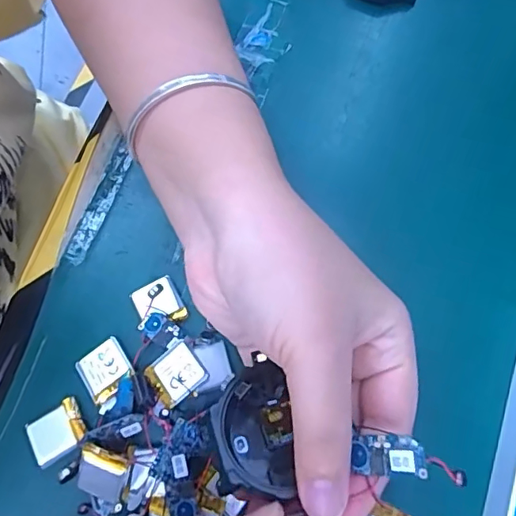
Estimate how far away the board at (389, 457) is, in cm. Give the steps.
Edge pixels: (351, 454), (426, 456)
Physical size ≈ 2.5 cm
Apparent size = sqrt((426 - 351)^2 + (456 - 454)^2) = 75 px
Focal length ≈ 500 px
Depth = focal length * physical size / apparent size = 500 * 2.5 / 75 = 16.7 cm
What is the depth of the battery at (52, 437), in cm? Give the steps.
Edge pixels: (32, 449), (81, 416)
Physical size ≈ 2.7 cm
Apparent size = sqrt((81 - 32)^2 + (449 - 416)^2) = 59 px
Depth = focal length * physical size / apparent size = 500 * 2.7 / 59 = 22.9 cm
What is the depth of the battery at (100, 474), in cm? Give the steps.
Edge pixels: (78, 465), (126, 484)
Physical size ≈ 2.2 cm
Apparent size = sqrt((126 - 78)^2 + (484 - 465)^2) = 52 px
Depth = focal length * physical size / apparent size = 500 * 2.2 / 52 = 21.2 cm
